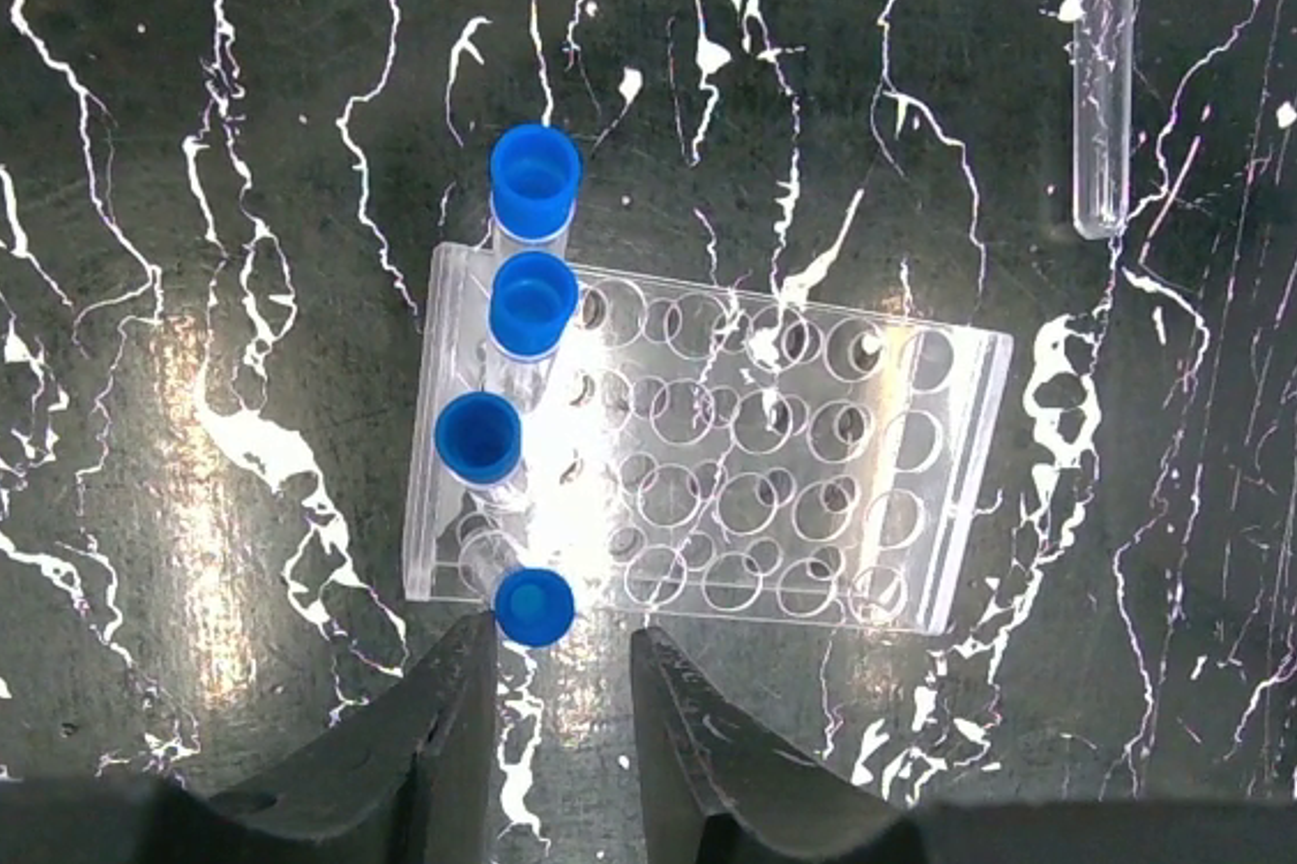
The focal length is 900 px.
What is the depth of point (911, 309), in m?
0.238
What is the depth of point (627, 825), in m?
0.258
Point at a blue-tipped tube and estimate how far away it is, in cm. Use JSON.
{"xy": [535, 160], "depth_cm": 12.7}
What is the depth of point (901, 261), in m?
0.234
